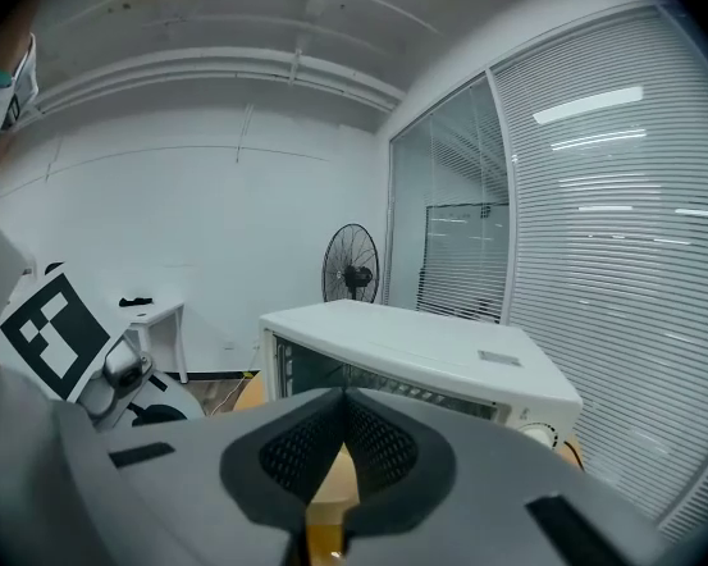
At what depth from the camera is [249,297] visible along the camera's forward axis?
1586 mm

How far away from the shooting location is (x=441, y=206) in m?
1.172

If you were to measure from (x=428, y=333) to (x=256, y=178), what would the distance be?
185.2 cm

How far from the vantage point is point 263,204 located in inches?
60.93

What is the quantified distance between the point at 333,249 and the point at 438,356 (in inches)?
55.27

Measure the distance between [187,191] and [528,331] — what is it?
249.2 cm

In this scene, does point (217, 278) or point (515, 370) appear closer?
point (515, 370)

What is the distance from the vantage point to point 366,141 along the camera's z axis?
1.829 m

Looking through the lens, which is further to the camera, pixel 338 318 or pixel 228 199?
pixel 228 199

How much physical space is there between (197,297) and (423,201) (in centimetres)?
200.5

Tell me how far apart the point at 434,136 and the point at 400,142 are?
0.459m

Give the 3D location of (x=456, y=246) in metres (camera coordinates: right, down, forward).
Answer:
(0.611, -0.222, 1.077)

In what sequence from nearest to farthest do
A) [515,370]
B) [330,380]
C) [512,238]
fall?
[515,370], [330,380], [512,238]

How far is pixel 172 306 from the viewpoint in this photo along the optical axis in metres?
1.224

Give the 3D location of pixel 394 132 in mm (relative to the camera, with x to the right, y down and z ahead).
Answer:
(381, -1389, 1529)

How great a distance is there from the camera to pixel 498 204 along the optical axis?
0.813 metres

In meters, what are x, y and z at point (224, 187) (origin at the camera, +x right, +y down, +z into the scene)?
(-1.112, -0.844, 1.404)

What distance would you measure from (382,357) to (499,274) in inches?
36.75

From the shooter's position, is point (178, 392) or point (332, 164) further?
point (332, 164)

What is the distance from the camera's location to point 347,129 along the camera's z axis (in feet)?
5.731

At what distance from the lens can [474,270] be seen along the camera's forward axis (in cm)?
96.5

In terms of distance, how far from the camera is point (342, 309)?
41.0 cm

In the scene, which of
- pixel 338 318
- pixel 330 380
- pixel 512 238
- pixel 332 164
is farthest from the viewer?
pixel 332 164
